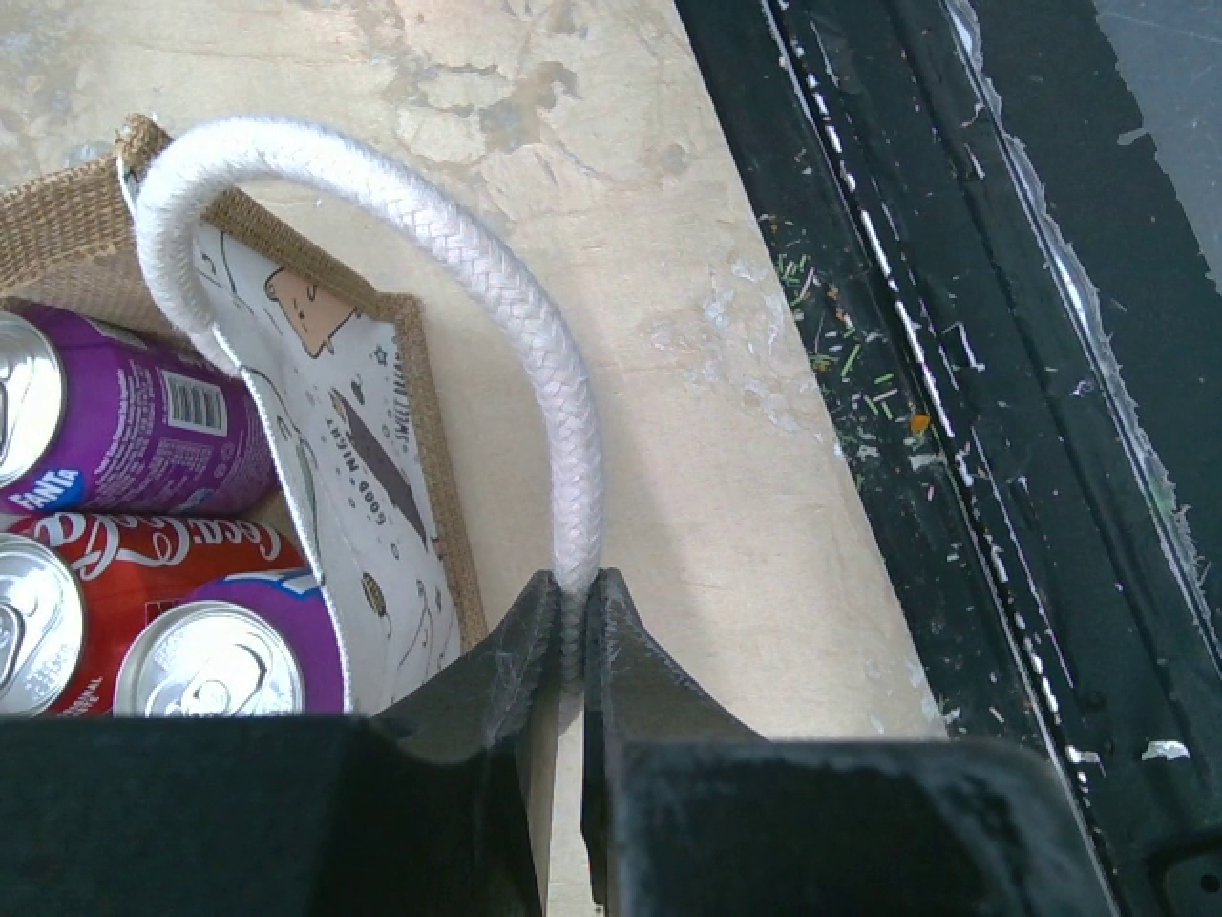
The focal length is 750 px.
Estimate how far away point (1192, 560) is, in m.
0.267
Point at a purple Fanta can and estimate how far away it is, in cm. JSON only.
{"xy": [121, 421], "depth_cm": 22.2}
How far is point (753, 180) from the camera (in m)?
0.323
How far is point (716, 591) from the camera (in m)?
0.295
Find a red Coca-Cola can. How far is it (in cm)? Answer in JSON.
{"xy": [86, 581], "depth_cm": 20.3}
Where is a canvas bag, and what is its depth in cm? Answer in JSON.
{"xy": [65, 224], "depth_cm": 18.3}
